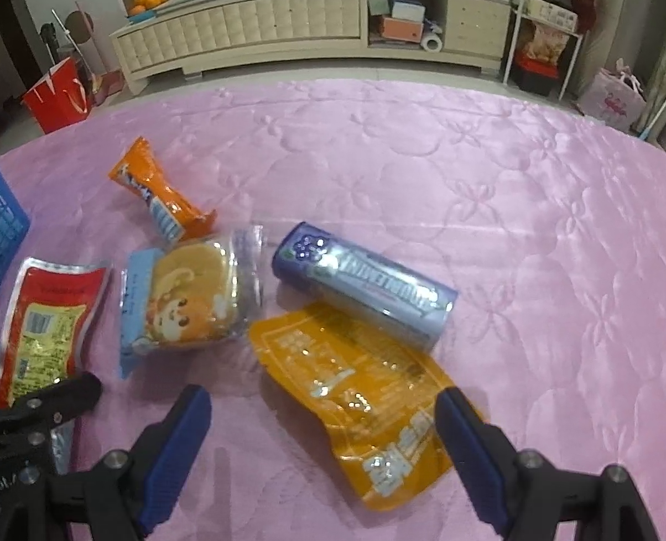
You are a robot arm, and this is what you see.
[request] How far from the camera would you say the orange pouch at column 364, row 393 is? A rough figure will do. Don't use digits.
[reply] twelve centimetres
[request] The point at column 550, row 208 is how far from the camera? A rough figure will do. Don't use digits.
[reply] eighteen centimetres
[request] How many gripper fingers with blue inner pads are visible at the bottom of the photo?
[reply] There are two gripper fingers with blue inner pads.
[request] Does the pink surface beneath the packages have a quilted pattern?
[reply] Yes, it does.
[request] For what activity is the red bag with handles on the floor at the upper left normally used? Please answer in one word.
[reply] Carrying
